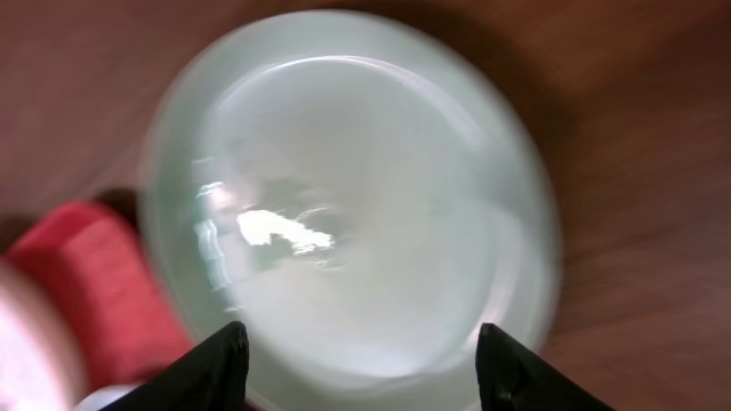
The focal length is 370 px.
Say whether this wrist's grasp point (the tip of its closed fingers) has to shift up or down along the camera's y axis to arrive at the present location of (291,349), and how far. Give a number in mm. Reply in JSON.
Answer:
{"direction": "down", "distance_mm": 38}

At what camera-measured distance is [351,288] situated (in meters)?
0.170

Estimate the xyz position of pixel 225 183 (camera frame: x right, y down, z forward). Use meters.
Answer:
(-0.066, -0.010, 0.179)

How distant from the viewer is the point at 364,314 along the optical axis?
0.555 ft

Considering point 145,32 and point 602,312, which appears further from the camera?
point 145,32

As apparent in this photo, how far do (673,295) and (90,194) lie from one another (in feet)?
0.925

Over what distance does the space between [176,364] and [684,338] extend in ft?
0.530

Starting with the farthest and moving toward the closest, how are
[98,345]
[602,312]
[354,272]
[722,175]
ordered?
[98,345]
[354,272]
[602,312]
[722,175]

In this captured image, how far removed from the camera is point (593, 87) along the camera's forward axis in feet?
0.402

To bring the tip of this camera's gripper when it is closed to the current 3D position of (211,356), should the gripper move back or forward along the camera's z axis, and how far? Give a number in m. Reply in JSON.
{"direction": "back", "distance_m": 0.022}

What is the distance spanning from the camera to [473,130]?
0.136 m

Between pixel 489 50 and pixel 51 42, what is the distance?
22.4cm

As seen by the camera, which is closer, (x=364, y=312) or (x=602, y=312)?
(x=602, y=312)

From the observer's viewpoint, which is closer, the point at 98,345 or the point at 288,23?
the point at 288,23

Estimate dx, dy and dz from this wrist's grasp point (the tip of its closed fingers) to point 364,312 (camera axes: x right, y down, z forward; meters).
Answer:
(0.001, 0.015, 0.074)

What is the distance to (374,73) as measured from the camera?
14.3cm

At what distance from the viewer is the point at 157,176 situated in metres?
0.194

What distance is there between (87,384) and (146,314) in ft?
0.262

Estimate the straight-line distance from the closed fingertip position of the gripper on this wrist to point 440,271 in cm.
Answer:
6.8

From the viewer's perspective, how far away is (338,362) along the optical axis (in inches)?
6.99

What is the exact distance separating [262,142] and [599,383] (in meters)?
0.171

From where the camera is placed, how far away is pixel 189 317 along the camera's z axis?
0.202 meters

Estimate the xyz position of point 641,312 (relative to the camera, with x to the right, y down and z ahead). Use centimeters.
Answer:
(10.1, 3.9, 13.2)

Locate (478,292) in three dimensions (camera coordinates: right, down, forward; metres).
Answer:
(0.047, 0.036, 0.150)

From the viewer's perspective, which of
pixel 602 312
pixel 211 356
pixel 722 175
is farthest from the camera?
pixel 602 312

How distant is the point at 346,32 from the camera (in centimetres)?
14.1

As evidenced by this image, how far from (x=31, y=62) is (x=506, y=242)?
0.265 metres
